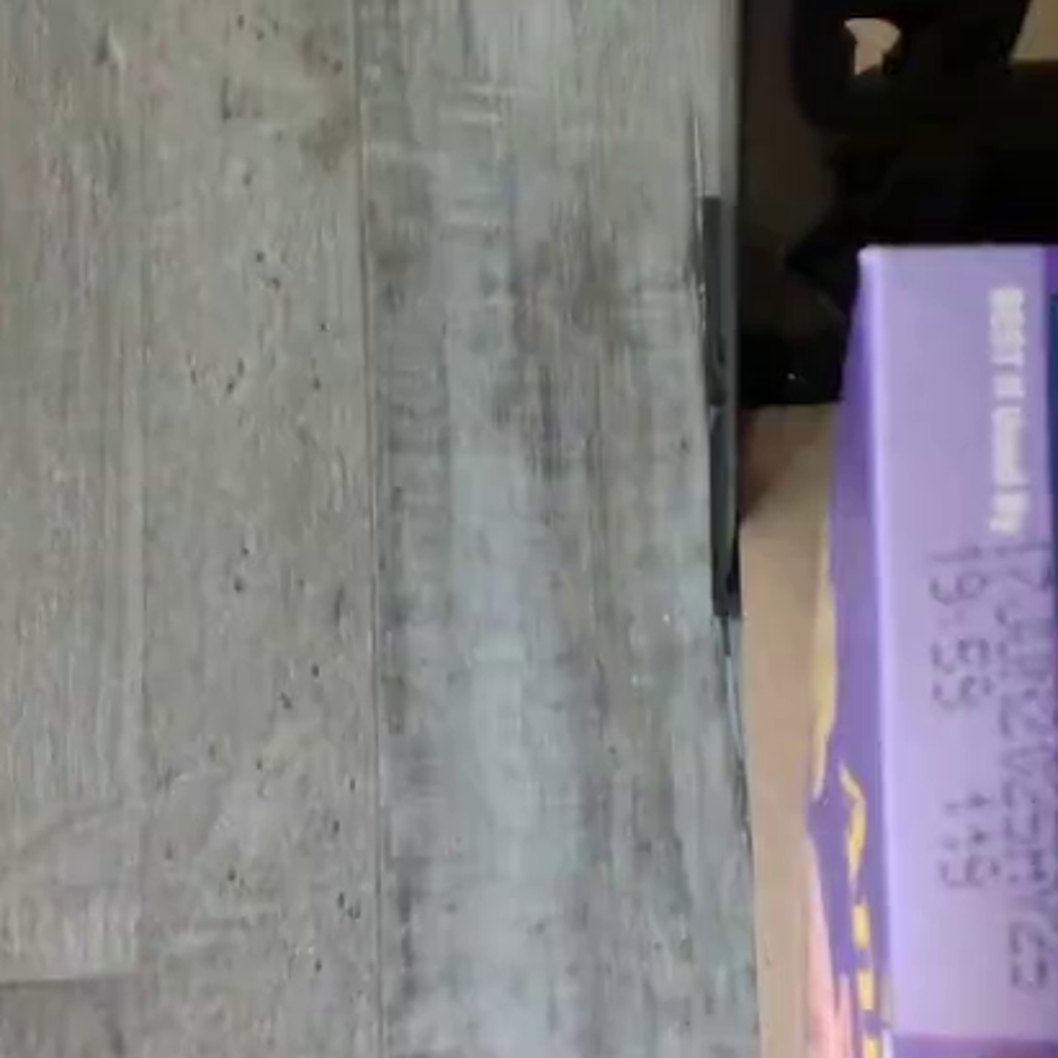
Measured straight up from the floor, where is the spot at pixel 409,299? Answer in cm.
approximately 0.0cm
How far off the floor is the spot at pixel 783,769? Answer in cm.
approximately 7.3cm
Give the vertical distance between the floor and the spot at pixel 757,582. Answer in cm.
approximately 7.3cm
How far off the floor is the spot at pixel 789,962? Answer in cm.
approximately 7.1cm
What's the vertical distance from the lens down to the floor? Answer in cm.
approximately 38.3cm
